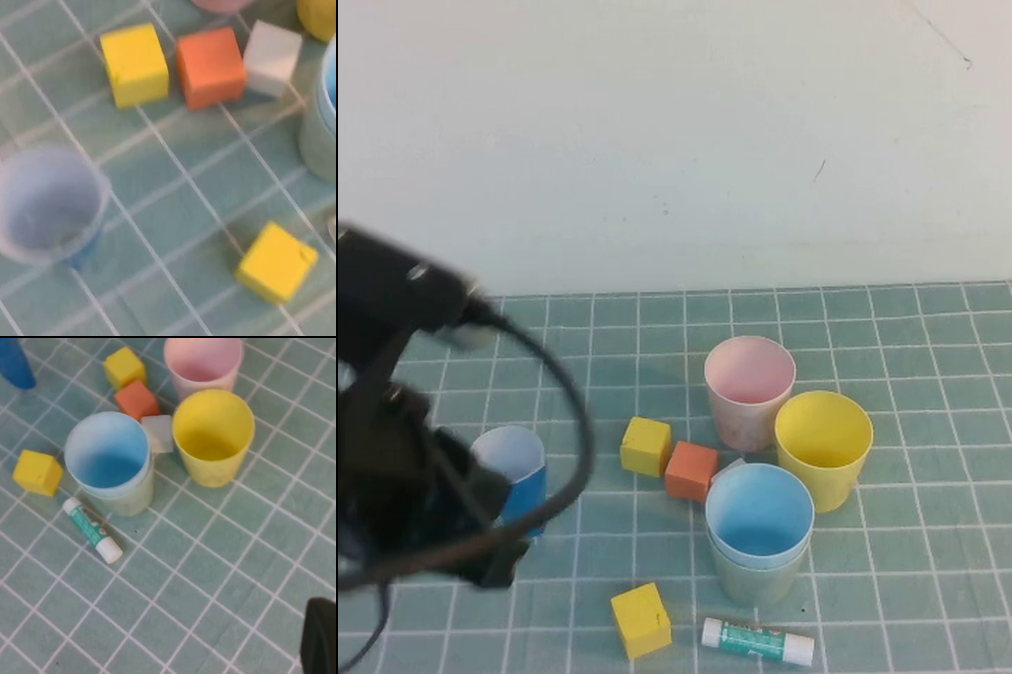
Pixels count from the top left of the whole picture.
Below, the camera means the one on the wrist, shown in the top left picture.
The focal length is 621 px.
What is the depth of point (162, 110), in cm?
41.9
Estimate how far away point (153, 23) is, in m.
0.432
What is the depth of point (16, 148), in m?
0.407
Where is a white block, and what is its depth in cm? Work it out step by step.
Pixel: (273, 57)
Endpoints: (259, 94), (279, 28)
Apparent span = sqrt((279 - 259)^2 + (94 - 28)^2) = 69 px
Real span ≈ 4.4 cm
Depth = focal length * real span / apparent span = 621 * 4.4 / 69 = 39.6 cm
